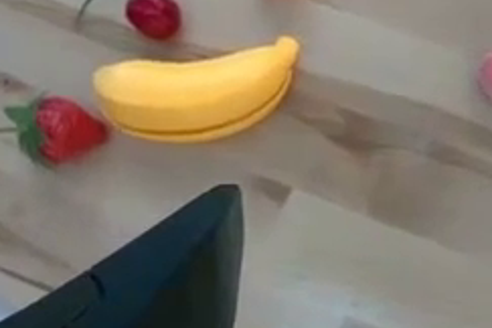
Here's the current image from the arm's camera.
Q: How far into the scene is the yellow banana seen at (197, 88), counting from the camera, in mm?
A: 292 mm.
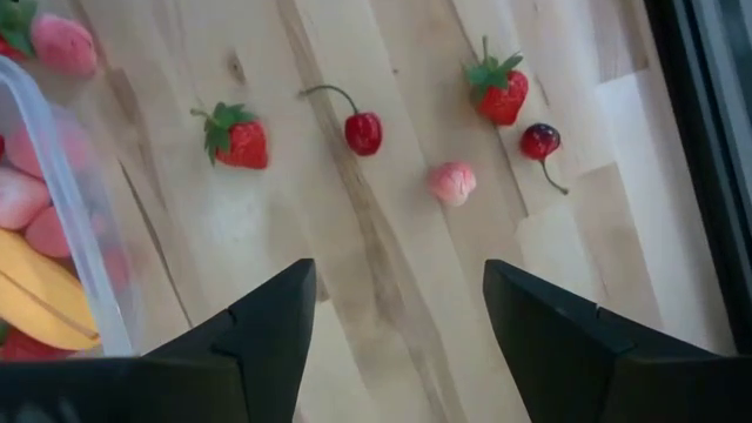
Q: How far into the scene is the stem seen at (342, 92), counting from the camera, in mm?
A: 236 mm.
